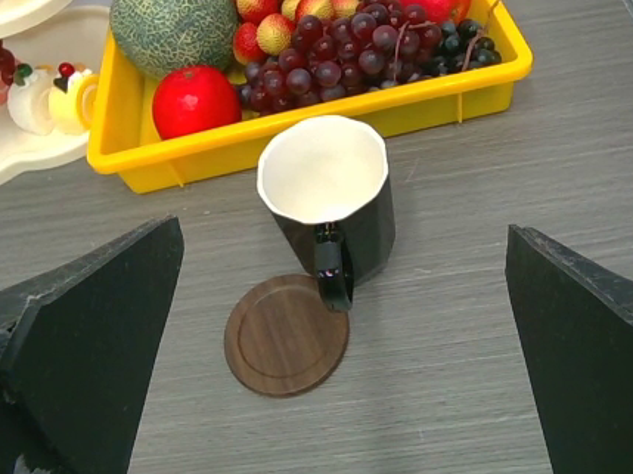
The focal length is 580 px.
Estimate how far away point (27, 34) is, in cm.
62.2
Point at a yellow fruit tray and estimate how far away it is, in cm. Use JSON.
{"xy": [120, 142], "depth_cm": 50.7}
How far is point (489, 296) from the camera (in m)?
0.407
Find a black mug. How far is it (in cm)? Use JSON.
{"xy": [323, 182], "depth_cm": 38.3}
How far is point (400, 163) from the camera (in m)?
0.494
